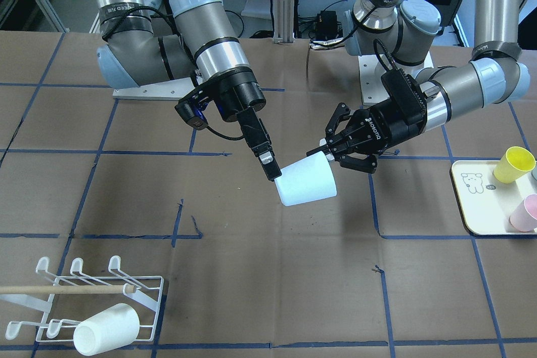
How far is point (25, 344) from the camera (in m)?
0.711
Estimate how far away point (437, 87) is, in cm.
54.8
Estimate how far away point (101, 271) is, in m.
0.784
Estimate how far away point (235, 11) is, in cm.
231.2
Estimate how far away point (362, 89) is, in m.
1.102
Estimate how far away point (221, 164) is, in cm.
94.8
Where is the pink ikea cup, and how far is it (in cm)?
(535, 211), 87.7 cm
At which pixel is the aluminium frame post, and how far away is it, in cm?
(283, 9), 109.0 cm
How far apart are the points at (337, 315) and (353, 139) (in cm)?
41.4
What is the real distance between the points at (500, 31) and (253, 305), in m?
0.729
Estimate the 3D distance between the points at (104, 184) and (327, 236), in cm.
58.7
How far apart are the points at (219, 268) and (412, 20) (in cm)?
78.8
